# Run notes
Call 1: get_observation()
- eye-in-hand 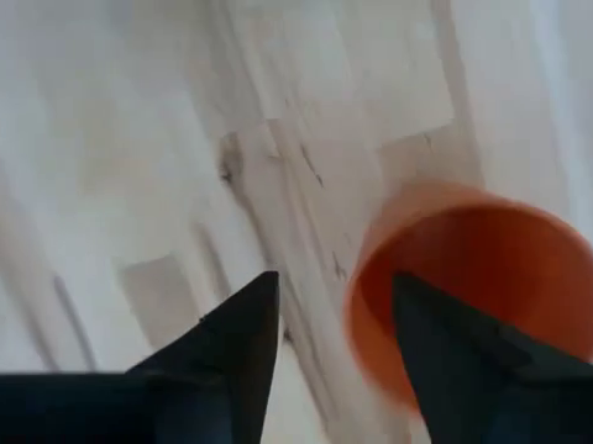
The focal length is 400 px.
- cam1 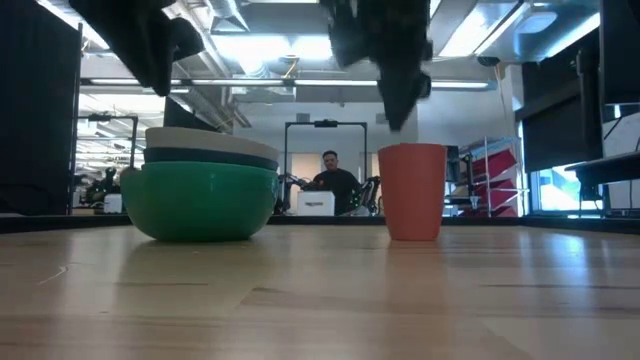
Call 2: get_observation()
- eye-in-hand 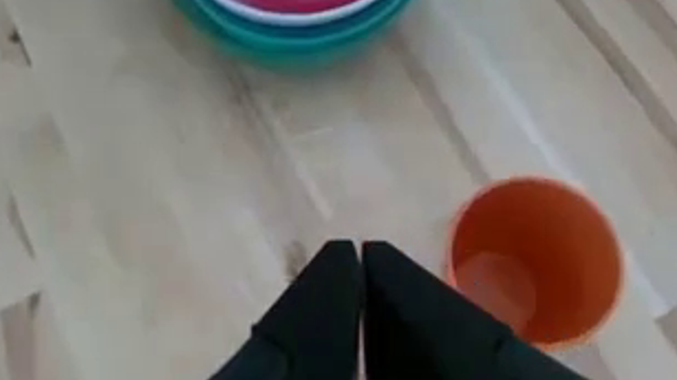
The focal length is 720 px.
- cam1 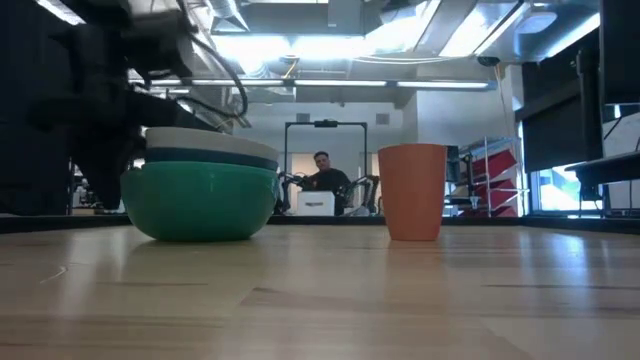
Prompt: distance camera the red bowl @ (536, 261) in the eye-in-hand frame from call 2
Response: The depth is 39.2 cm.

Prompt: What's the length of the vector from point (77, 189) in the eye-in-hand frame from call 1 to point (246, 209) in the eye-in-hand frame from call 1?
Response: Close to 10.8 cm.

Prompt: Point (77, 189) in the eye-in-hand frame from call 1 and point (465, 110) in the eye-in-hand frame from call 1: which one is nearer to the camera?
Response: It's point (465, 110) in the eye-in-hand frame from call 1.

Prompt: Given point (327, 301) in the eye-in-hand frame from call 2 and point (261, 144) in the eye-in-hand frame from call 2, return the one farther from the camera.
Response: Probably point (261, 144) in the eye-in-hand frame from call 2.

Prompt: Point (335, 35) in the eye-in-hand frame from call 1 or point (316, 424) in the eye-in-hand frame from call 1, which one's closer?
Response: The closer one is point (335, 35) in the eye-in-hand frame from call 1.

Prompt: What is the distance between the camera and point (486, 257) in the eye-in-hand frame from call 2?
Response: Somewhere near 41.2 cm.

